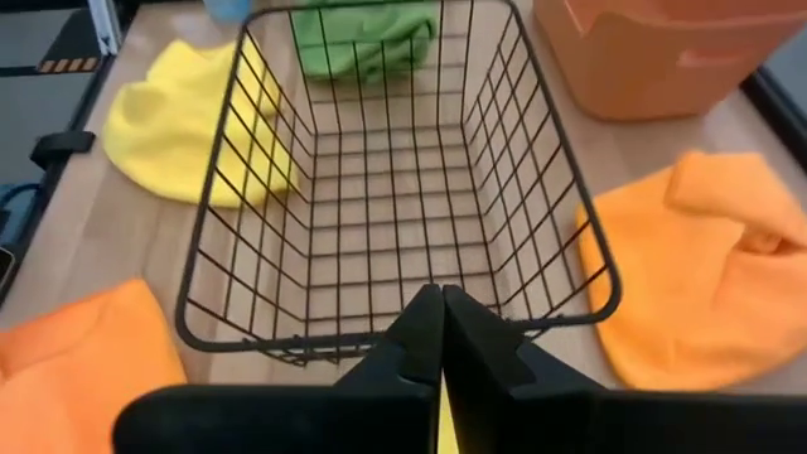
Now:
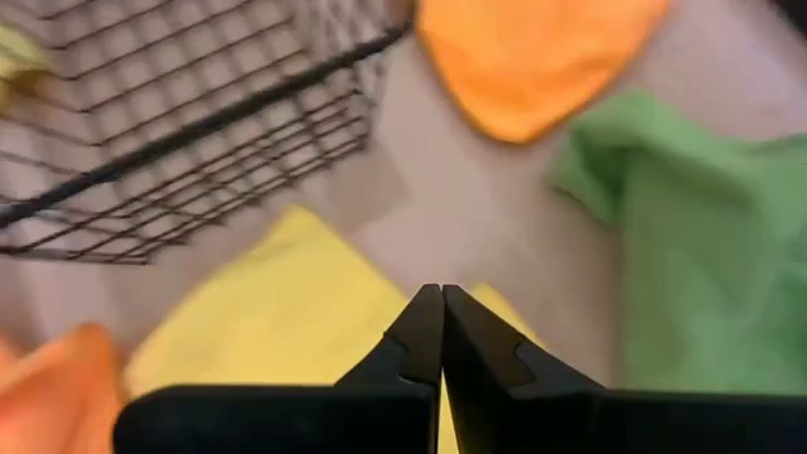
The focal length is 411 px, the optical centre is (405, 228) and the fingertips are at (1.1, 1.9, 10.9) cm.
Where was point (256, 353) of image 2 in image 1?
out of view
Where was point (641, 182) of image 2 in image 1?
out of view
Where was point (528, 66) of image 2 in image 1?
[677, 332]
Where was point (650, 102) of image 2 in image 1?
out of view
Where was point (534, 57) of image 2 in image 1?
[684, 326]
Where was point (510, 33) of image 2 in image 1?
[665, 295]
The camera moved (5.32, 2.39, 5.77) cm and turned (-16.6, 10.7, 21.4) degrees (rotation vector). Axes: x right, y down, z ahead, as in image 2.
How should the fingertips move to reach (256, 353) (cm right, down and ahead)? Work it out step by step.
Same point in image 1: out of view, so can't triangulate
Depth by eye ≈ 21.2 cm
Right of the camera = (x − centre x) × depth ÷ focal length = (256 − 405) × 21.2 ÷ 411 = -7.7 cm
Down from the camera = (y − centre y) × depth ÷ focal length = (353 − 228) × 21.2 ÷ 411 = 6.4 cm
From the fingertips = (right, down, depth) − fingertips = (-7.7, 6.4, 21.2) − (1.1, 1.9, 10.9) = (-8.8, 4.5, 10.3) cm
Would the fingertips close on that exact spot? no
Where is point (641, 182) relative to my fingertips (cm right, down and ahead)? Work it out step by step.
Same point in image 1: out of view, so can't triangulate
Depth by eye ≈ 20.7 cm
Right of the camera = (x − centre x) × depth ÷ focal length = (641 − 405) × 20.7 ÷ 411 = 11.9 cm
Down from the camera = (y − centre y) × depth ÷ focal length = (182 − 228) × 20.7 ÷ 411 = -2.3 cm
From the fingertips = (right, down, depth) − fingertips = (11.9, -2.3, 20.7) − (1.1, 1.9, 10.9) = (10.8, -4.2, 9.8) cm
Would the fingertips close on that exact spot? no
